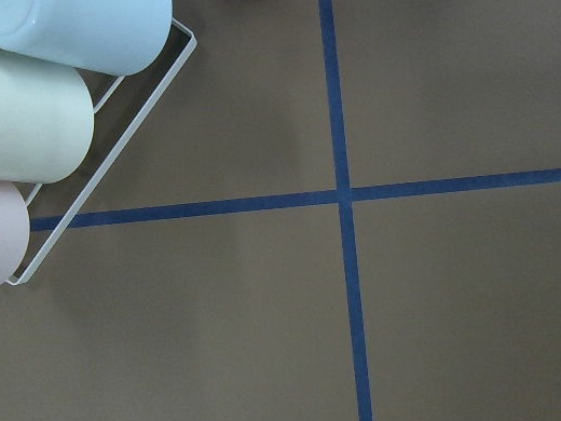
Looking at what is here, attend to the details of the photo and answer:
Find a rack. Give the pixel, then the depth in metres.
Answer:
(105, 166), 0.366 metres

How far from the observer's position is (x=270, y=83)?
37.3 cm

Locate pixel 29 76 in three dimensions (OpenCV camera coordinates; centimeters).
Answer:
(-12.6, -6.7, 24.8)

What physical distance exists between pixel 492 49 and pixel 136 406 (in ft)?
1.221

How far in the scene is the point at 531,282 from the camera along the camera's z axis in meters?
0.369

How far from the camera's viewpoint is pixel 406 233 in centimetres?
37.0

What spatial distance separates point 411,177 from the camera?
0.371m

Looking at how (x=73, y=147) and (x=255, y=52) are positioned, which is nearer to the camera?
(x=73, y=147)

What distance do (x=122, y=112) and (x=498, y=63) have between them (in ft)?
0.919

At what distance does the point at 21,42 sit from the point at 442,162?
0.924 feet

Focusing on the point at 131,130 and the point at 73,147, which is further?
the point at 131,130

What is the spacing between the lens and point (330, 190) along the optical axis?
0.371 meters

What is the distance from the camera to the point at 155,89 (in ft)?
1.187

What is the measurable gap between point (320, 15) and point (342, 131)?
0.287 feet

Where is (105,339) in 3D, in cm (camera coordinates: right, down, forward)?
(-13.0, 9.6, 37.0)

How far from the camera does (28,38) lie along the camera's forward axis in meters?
0.222

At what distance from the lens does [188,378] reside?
1.211 feet
